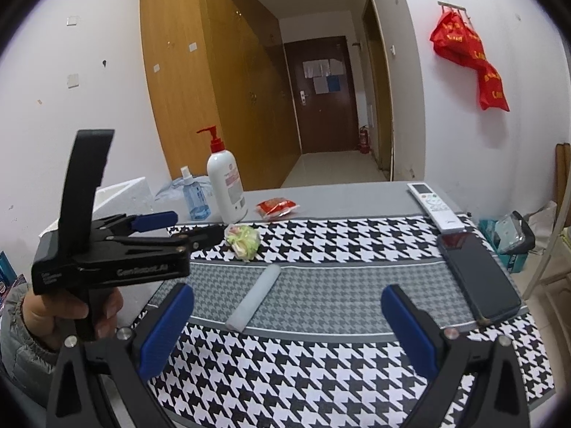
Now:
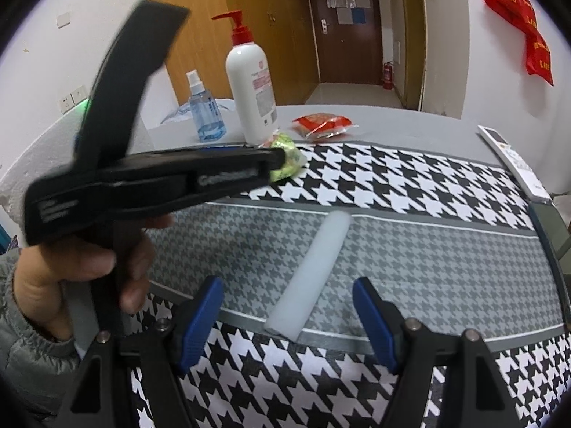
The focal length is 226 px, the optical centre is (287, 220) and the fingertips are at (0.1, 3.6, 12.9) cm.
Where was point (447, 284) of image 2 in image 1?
[341, 302]
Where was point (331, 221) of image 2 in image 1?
[267, 271]
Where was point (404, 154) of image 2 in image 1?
[331, 222]
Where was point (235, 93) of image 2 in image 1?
[213, 188]
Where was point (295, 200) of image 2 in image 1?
[251, 260]
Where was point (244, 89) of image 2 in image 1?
[219, 186]
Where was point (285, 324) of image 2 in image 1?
[236, 323]
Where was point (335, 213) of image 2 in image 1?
[271, 267]
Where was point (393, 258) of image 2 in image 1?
[304, 289]
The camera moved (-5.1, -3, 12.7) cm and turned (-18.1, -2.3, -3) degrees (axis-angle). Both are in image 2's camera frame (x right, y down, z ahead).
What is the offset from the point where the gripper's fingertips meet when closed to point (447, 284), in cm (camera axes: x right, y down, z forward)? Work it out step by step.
Same point in image 1: (341, 302)
Lens distortion: too large to triangulate
Depth by eye ~ 13.3 cm
Right of the camera ~ 12.1 cm
Down from the camera ~ 4.9 cm
Offset = (right, down, depth) - fingertips = (12.1, 4.9, 13.3) - (0.1, 3.6, 12.9) = (12.0, 1.3, 0.4) cm
Is that point where the fingertips would close? no
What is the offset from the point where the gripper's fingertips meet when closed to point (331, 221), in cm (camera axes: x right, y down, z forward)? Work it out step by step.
Same point in image 1: (267, 271)
Lens distortion: small
Corrected for the turn = (267, 271) rotated by (18.1, 2.3, 3) degrees = (276, 198)
Shift in x = 276 - 331 = -55 px
Pixels from centre = 276 - 287 = -11 px
Depth = (focal length * move right - pixels from centre * move ahead) / shift = (226 * (-5.1) - (-11) * 12.7) / (-55) = (-1152.6 - (-139.7)) / (-55) = -1012.9 / (-55) = 18.4 cm
Right of the camera = (x - centre x) * depth / focal length = (331 - 287) * 18.4 / 226 = 3.6 cm
Down from the camera = (y - centre y) * depth / focal length = (221 - 220) * 18.4 / 226 = 0.1 cm
Offset = (right, down, depth) - fingertips = (3.6, 0.1, 18.4) - (0.1, 3.6, 12.9) = (3.5, -3.5, 5.5) cm
Is that point where the fingertips would close? no
